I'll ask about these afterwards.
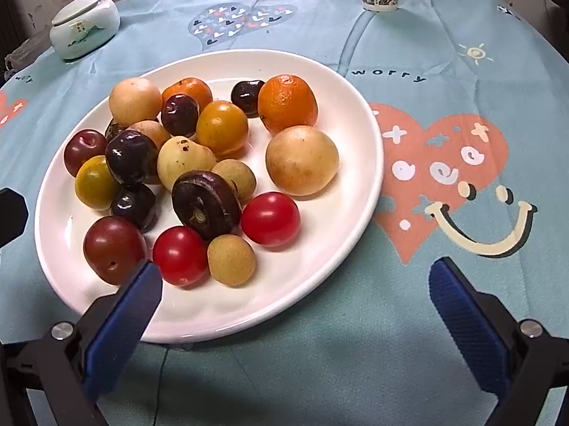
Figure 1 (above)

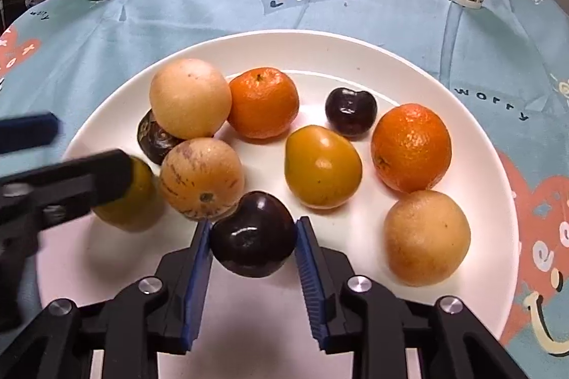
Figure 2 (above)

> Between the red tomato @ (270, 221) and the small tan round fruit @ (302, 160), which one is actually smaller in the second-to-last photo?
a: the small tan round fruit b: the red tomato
b: the red tomato
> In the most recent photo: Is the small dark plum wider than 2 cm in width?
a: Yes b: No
a: Yes
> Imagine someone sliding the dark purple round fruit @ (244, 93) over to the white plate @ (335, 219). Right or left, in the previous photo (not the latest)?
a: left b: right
b: right
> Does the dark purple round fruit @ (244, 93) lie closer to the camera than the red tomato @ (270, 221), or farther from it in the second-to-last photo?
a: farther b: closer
a: farther
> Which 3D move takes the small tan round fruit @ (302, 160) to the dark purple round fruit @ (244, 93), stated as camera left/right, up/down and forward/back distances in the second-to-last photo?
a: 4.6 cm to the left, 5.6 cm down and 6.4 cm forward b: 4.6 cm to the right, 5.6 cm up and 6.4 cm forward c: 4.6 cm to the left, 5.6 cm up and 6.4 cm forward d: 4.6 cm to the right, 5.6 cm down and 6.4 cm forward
c: 4.6 cm to the left, 5.6 cm up and 6.4 cm forward
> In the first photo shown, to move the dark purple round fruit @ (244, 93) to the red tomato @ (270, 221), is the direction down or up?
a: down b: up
a: down
